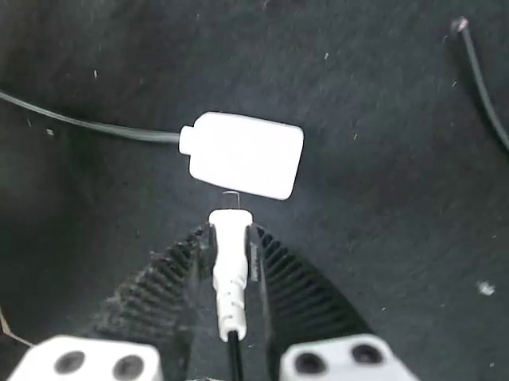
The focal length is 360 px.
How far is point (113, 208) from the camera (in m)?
0.20
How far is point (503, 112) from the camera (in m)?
0.17
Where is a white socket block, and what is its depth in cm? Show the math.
Location: (242, 155)
Endpoints: (179, 140), (298, 165)
Apparent size = √((298 - 179)² + (165 - 140)²) = 122 px
Actual size ≈ 5.5 cm
Distance from the camera = focal length × actual size / apparent size = 360 × 5.5 / 122 = 16.2 cm
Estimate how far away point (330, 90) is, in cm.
16.6
